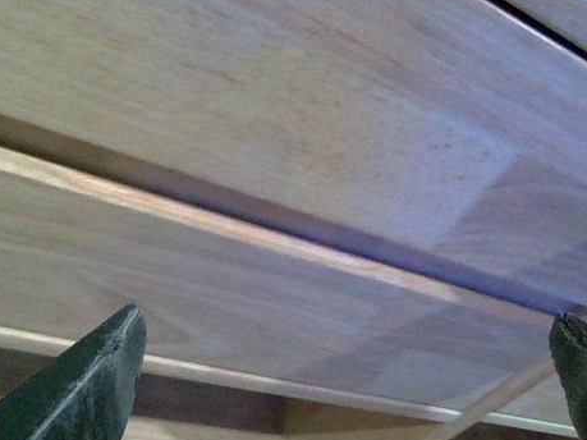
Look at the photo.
Measure how much further back pixel (170,271) is relative to pixel (59,138).
a) 0.193 m b) 0.060 m c) 0.131 m d) 0.089 m
b) 0.060 m
Need depth of pixel (440,216) from the camera.
a) 0.062 m b) 0.029 m c) 0.132 m d) 0.282 m
d) 0.282 m
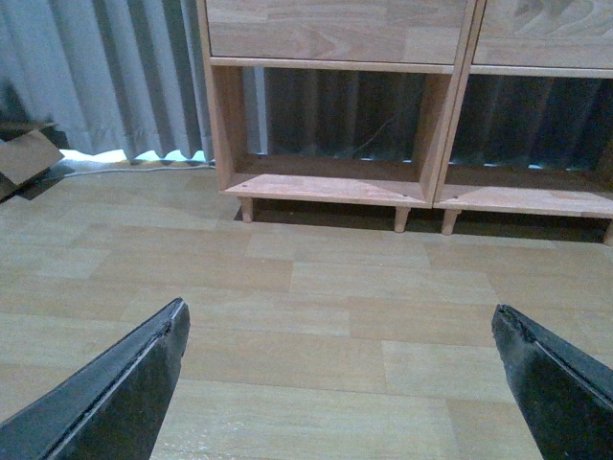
Measure how much further back pixel (241,251) is relative to pixel (267,295).
a) 0.242 m b) 0.398 m c) 0.148 m
c) 0.148 m
Need depth of pixel (75,148) from the camera.
a) 0.753 m b) 1.395 m
b) 1.395 m
